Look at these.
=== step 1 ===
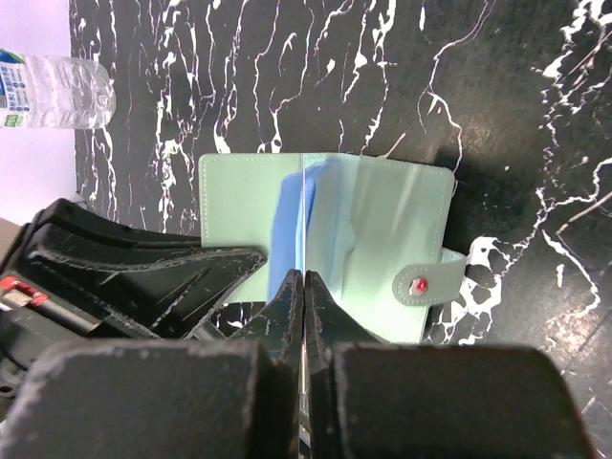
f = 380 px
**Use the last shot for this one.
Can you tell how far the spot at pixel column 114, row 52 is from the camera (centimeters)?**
39.4 centimetres

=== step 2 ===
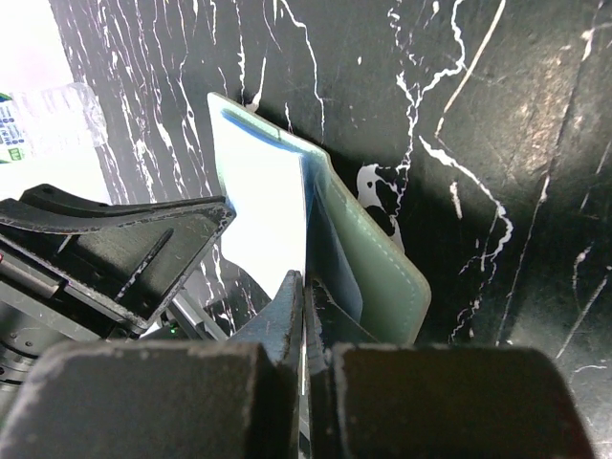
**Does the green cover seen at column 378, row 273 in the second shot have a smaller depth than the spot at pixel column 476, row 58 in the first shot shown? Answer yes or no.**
yes

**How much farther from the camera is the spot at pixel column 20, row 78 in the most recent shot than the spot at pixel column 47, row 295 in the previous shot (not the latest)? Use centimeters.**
31.7 centimetres

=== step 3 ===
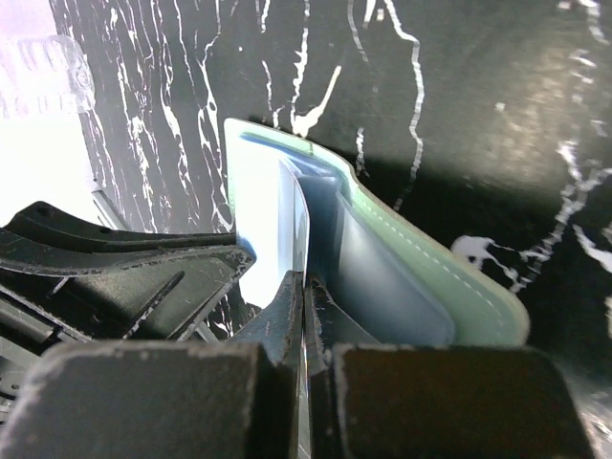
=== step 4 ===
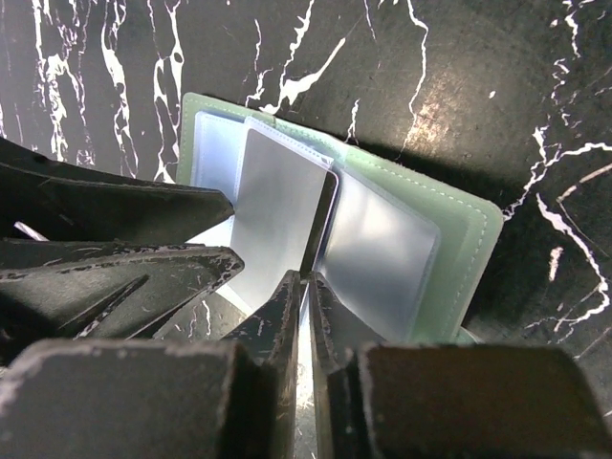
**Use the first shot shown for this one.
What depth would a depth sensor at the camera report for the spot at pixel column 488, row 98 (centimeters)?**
17.4 centimetres

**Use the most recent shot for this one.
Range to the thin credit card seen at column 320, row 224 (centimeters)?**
15.0 centimetres

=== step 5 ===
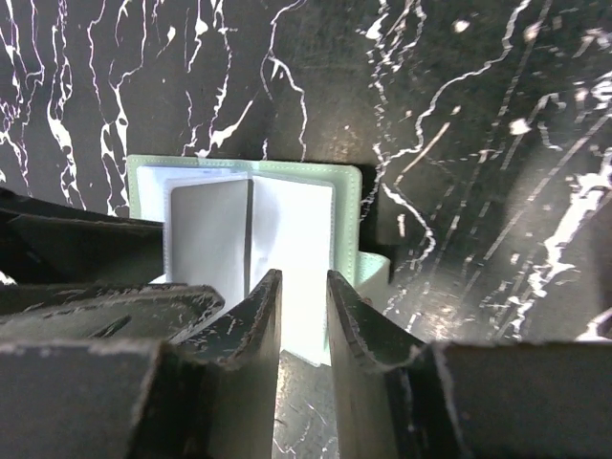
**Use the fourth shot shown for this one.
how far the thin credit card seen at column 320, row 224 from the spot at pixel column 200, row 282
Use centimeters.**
5.2 centimetres

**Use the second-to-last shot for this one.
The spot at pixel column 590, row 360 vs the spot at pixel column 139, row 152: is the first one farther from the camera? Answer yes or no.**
no

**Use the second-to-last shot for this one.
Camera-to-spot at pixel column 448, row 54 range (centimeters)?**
11.5 centimetres

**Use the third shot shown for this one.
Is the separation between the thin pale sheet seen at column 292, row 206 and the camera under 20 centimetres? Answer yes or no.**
yes

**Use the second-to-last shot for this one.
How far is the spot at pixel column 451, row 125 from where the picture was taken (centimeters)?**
12.1 centimetres

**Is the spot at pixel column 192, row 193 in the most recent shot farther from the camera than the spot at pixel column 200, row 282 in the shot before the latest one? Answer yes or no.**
yes

